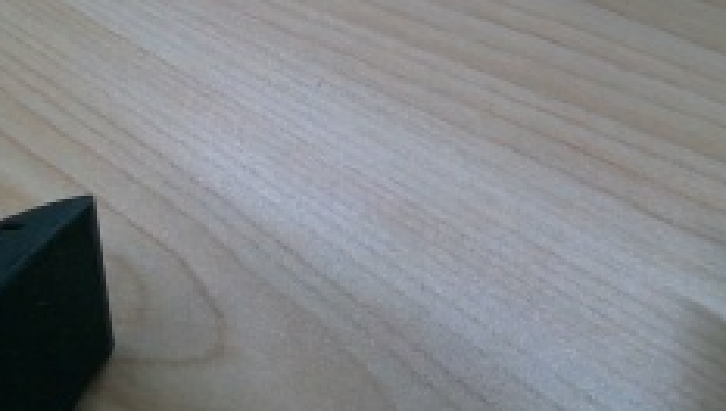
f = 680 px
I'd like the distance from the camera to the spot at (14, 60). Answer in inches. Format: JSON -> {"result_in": 3.1}
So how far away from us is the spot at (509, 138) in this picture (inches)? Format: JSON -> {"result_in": 2.9}
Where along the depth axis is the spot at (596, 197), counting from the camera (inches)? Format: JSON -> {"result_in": 2.7}
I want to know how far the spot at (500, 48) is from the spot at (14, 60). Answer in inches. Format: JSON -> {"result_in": 2.3}
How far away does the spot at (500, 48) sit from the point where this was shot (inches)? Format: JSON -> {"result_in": 3.2}
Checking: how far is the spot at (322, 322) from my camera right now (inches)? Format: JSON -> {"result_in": 2.4}
